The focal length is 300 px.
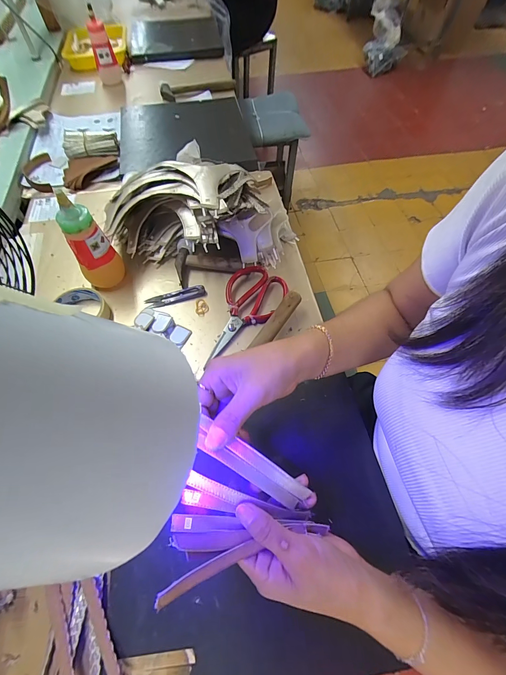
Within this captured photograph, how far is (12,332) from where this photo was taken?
64 mm

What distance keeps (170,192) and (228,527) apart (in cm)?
46.5

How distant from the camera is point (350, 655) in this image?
0.258 metres

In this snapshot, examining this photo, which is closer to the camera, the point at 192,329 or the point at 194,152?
the point at 192,329

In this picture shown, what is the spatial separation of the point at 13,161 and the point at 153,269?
1.563 feet

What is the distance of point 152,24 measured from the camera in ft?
3.678

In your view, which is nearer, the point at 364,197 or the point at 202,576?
the point at 202,576

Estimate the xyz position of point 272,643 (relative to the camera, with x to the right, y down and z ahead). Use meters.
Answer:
(0.018, 0.282, 0.261)

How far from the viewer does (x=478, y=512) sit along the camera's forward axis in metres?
0.194

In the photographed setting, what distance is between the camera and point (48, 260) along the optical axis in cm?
52.6

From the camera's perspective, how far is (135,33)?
3.488 ft

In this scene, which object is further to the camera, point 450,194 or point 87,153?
point 450,194

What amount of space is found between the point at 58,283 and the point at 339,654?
612mm

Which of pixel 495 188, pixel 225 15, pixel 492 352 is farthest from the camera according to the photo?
pixel 225 15

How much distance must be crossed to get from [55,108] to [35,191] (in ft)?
1.495

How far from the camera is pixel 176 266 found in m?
0.508

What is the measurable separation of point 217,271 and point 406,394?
1.235ft

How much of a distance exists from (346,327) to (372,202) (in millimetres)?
1734

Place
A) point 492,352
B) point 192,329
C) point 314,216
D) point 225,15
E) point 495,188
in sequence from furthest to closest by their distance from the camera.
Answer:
1. point 314,216
2. point 225,15
3. point 192,329
4. point 495,188
5. point 492,352

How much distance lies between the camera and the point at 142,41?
103.5 centimetres

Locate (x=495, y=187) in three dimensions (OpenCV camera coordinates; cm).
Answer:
(16.1, -9.9, 21.5)

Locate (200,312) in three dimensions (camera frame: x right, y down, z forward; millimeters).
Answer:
(-86, -38, 484)

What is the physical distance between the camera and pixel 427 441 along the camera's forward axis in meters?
0.227
